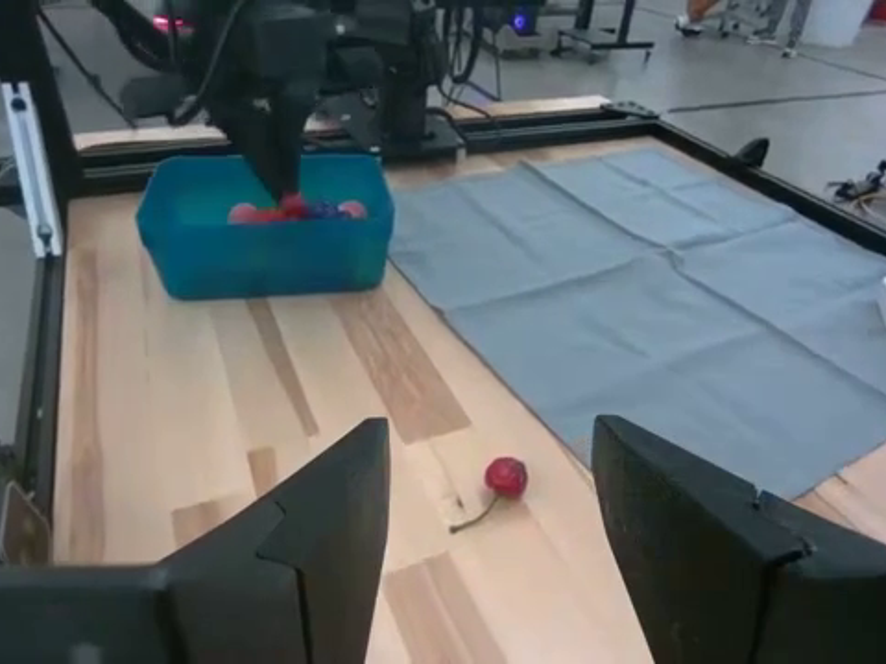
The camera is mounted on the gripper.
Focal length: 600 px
What distance along the pointing axis separates the jaws from the shallow teal plastic tupperware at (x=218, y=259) in cm?
Answer: 33.3 centimeters.
Does reaching the shallow teal plastic tupperware mean moving the hand left or right?
Answer: Left.
